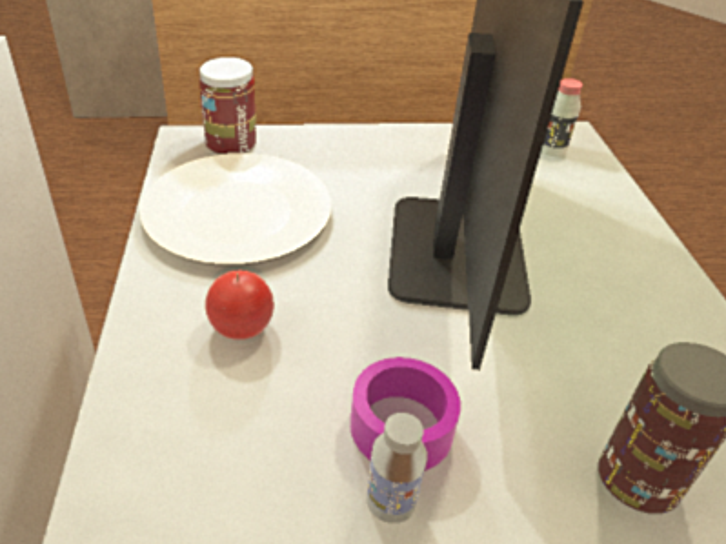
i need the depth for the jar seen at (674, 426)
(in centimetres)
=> 53.8
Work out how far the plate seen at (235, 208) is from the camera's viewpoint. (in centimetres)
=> 91.4
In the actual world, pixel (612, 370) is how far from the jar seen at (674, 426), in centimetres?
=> 20.6
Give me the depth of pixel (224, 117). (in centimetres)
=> 97.7
